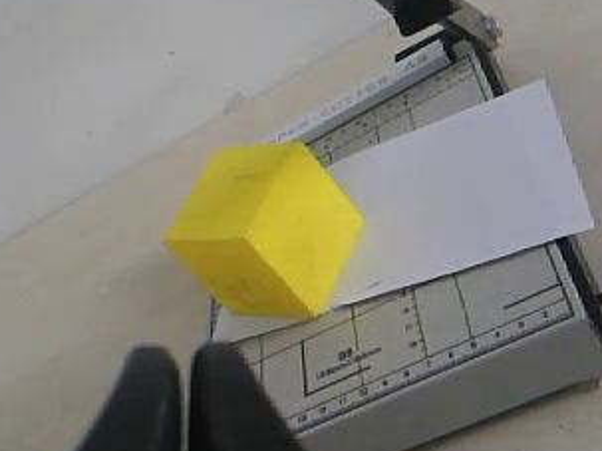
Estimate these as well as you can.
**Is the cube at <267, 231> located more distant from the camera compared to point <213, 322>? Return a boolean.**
false

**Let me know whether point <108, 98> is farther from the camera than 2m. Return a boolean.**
false

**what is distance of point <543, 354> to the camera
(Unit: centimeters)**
39.9

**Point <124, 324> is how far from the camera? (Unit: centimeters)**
63.2

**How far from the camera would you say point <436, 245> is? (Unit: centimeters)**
45.6

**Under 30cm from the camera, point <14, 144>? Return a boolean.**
false

